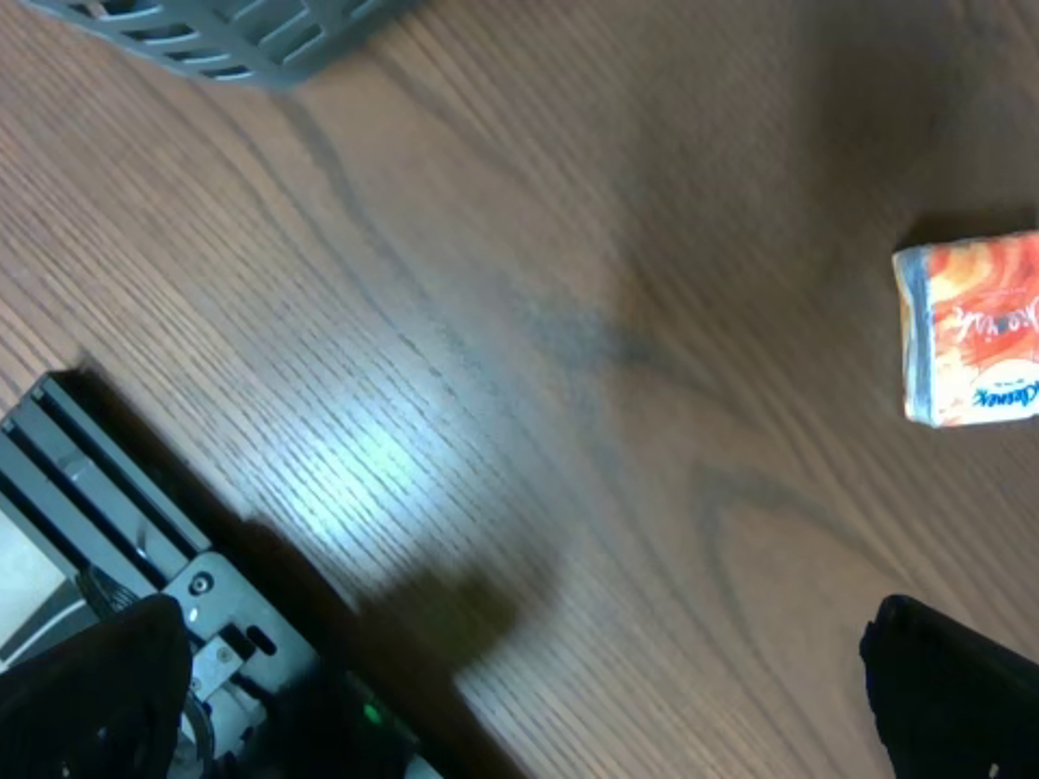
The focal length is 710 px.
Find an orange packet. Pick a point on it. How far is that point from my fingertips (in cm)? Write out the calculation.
Where the fingertips would meet: at (514, 639), depth ≈ 9.5 cm
Orange packet: at (975, 282), depth ≈ 26.9 cm
Forward = object depth - fingertip depth = 26.9 - 9.5 = 17.4 cm
Right of the fingertips ≈ 17.6 cm
Down from the fingertips ≈ -7.6 cm
Straight-line distance = sqrt(forward^2 + right^2 + down^2) = sqrt(17.4^2 + 17.6^2 + (-7.6)^2) = 25.9 cm
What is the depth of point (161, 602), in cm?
9.1
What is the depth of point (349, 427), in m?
0.319
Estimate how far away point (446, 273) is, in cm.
31.2
